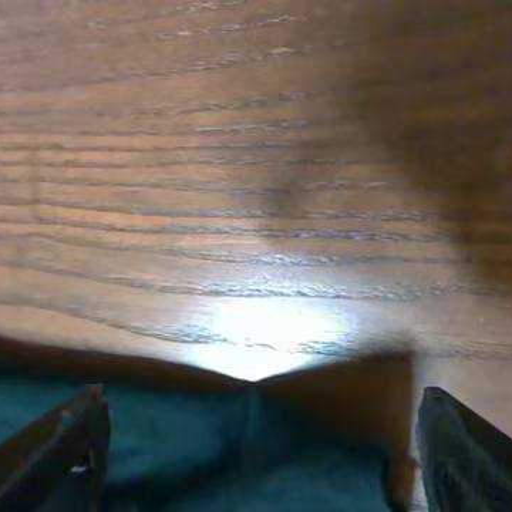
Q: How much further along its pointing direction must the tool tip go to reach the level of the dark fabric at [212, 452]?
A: Still 4 cm.
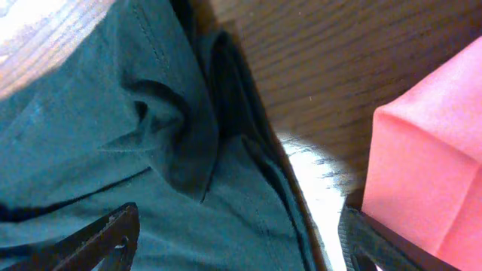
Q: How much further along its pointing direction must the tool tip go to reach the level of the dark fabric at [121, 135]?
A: Still 4 cm.
